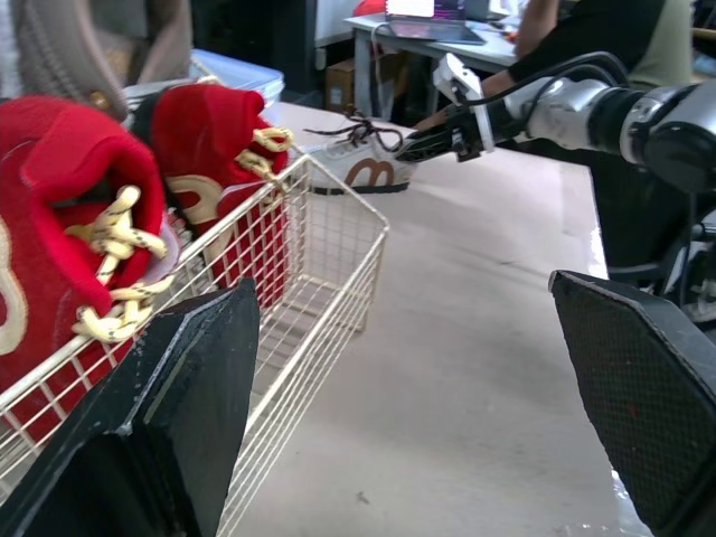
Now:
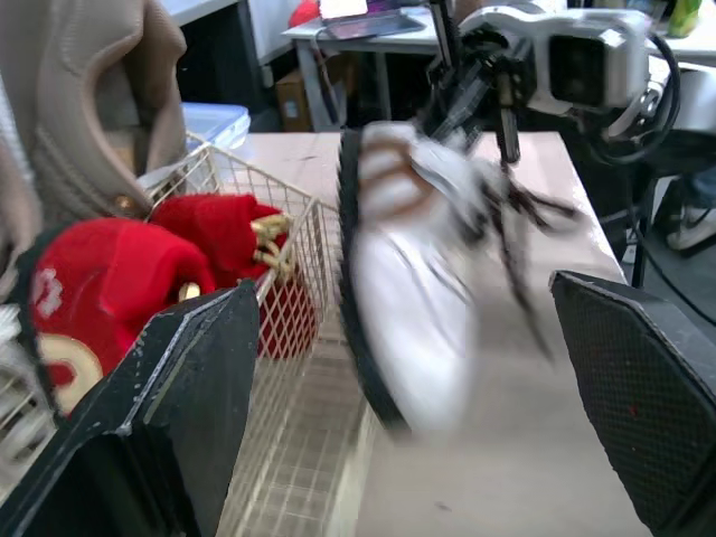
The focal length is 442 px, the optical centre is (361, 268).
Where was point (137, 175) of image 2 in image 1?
[126, 83]
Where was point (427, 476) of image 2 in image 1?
[353, 463]
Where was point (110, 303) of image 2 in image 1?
[31, 175]
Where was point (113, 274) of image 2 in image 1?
[43, 147]
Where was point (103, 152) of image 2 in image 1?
[86, 42]
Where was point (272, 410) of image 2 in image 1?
hidden
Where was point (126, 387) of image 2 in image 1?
on the gripper
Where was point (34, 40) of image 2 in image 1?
out of view
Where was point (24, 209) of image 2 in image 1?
out of view
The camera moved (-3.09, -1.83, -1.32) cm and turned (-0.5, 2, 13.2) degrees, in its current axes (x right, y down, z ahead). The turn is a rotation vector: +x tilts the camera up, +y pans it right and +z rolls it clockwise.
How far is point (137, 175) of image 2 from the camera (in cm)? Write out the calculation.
Same point in image 1: (126, 83)
Lens distortion: small
Corrected for the turn = (126, 83) rotated by (0.5, -2, -13.2) degrees = (67, 136)
Disparity in x = 67 - 137 = -70 px
Pixels from centre = 67 - 361 = -294 px
Depth = (focal length * move right - pixels from centre * move ahead) / disparity = (442 * (-3.09) - (-294) * (-1.32)) / (-70) = (-1365.78 - 388.08) / (-70) = -1753.86 / (-70) = 25.1 cm
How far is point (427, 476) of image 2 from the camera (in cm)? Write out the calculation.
Same point in image 1: (353, 463)
Lens distortion: small
Corrected for the turn = (353, 463) rotated by (0.5, -2, -13.2) degrees = (382, 457)
Disparity in x = 382 - 427 = -45 px
Pixels from centre = 382 - 361 = 21 px
Depth = (focal length * move right - pixels from centre * move ahead) / disparity = (442 * (-3.09) - 21 * (-1.32)) / (-45) = (-1365.78 - (-27.72)) / (-45) = -1338.06 / (-45) = 29.7 cm
